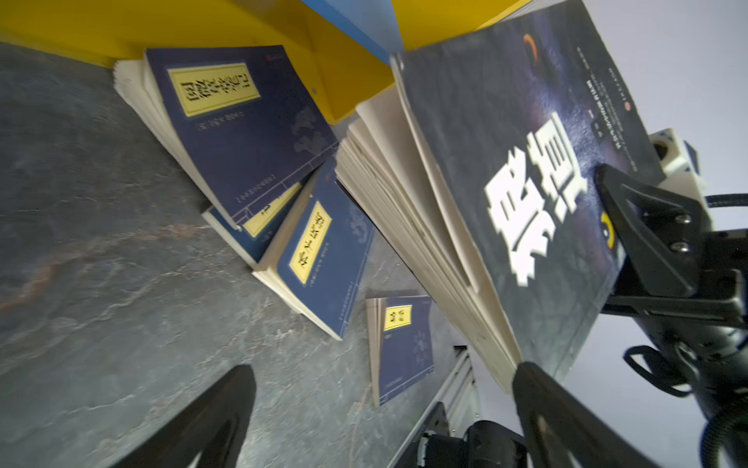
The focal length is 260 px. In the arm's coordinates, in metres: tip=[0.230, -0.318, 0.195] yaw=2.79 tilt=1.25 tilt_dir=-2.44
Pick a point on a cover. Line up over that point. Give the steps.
Cover: at (523, 108)
Where the gripper would land: (159, 385)
Offset right in the picture ≈ 0.027 m
Offset up in the picture ≈ 0.114 m
Picture right, in the arm's axes = (cos(yaw), sin(yaw)) = (cos(2.79), sin(2.79)) = (-0.939, 0.344)
Picture up, in the arm's axes = (-sin(yaw), cos(yaw)) = (-0.344, -0.939)
Move = offset right * picture right + offset up * picture up = 0.027 * (-0.939, 0.344) + 0.114 * (-0.344, -0.939) = (-0.065, -0.098) m
Target = tip + move = (0.230, -0.318) + (-0.065, -0.098) = (0.165, -0.416) m
Distance to move = sqrt((-0.065)^2 + (-0.098)^2) = 0.118 m
Already lined up (within 0.02 m)? 0.118 >= 0.02, so no
